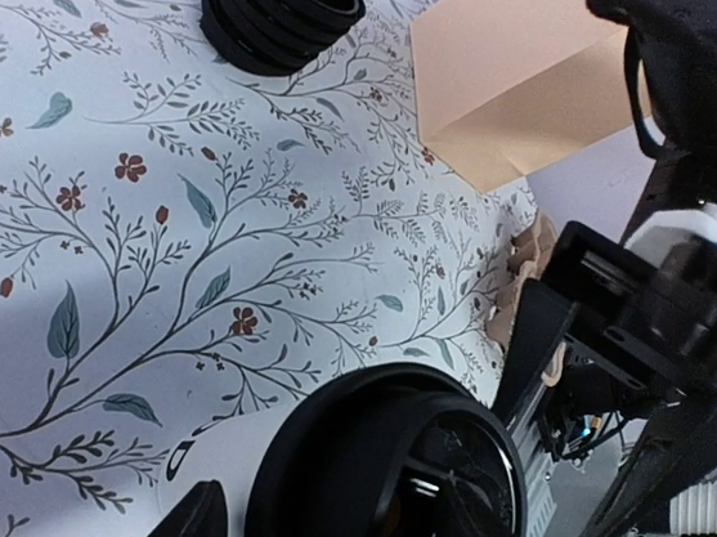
[INFO] forward reach from the fingertips to the paper bag seen at [520, 80]: 28.7 cm
[INFO] the paper bag seen at [520, 80] lateral displacement from the fingertips: 15.4 cm to the right
[INFO] Up/down to aim the jaws at the paper bag seen at [520, 80] (camera frame): up
